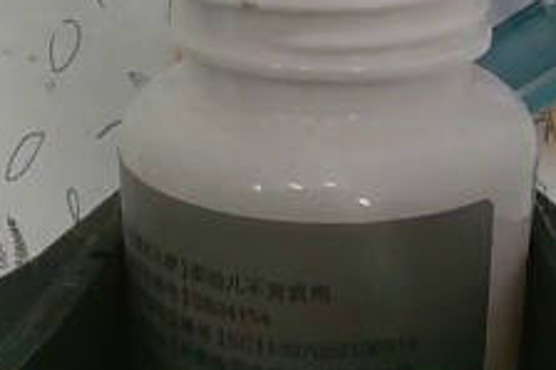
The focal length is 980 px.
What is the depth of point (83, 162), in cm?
19.0
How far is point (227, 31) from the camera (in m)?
0.102
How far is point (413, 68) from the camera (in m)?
0.100
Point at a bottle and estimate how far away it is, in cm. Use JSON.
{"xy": [326, 167], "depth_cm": 9.8}
